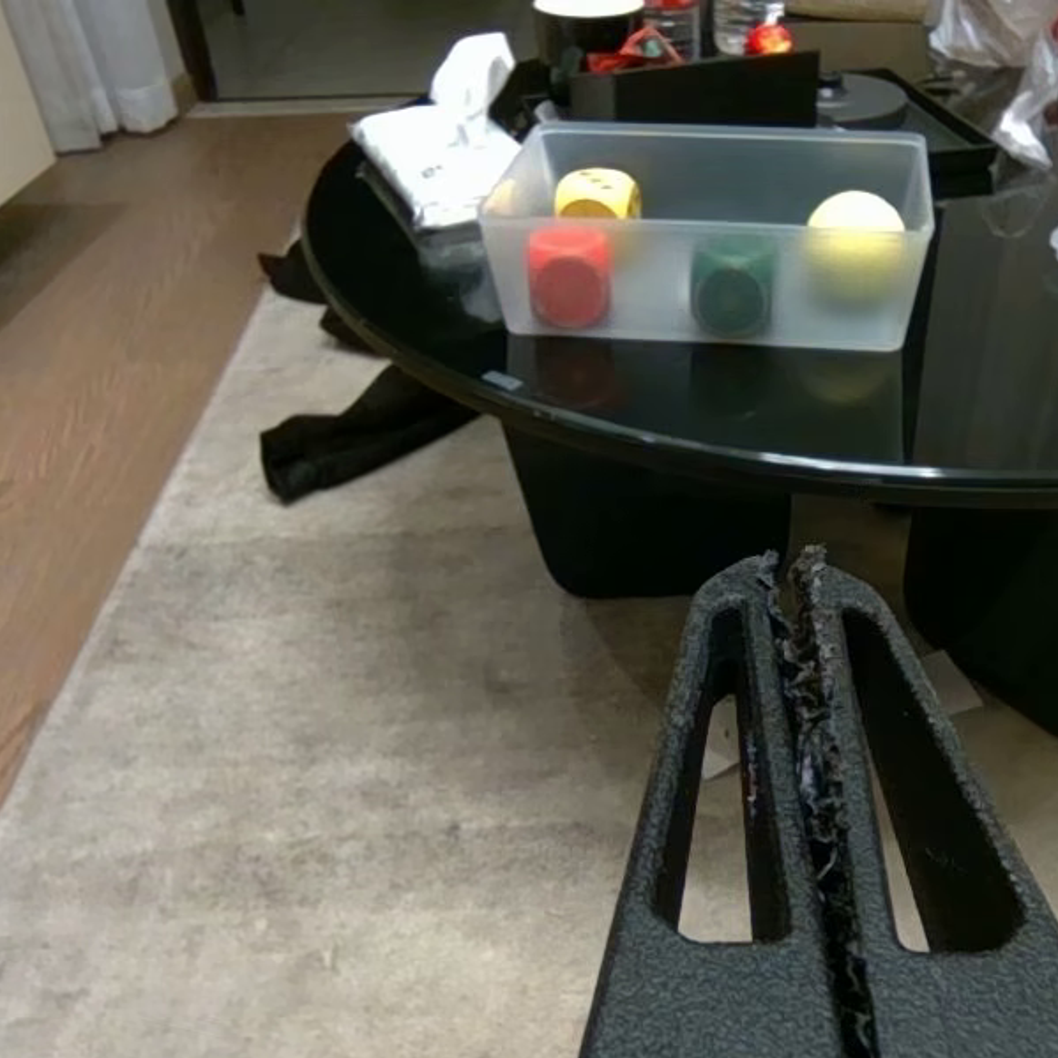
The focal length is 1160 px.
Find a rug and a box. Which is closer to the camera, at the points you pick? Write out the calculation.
Rug: pixel (251, 991), depth ≈ 82.8 cm
Box: pixel (714, 271), depth ≈ 65.6 cm
Depths: 65.6 < 82.8
Answer: box
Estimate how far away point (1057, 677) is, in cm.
96.2
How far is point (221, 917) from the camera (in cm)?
87.7
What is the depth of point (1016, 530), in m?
0.92
